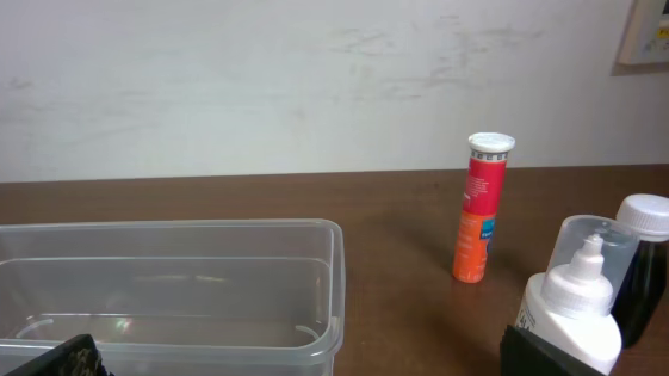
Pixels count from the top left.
find the forward offset of the container near (204, 299) from the fingertips along the approach axis
Answer in centimeters.
Around 20.7 centimeters
In this image, is the white cap near (643, 210) less than 60 centimeters from the tips of the fingers?
Yes
Which direction, left or right, aligns the end effector with the container near (204, 299)?
Left
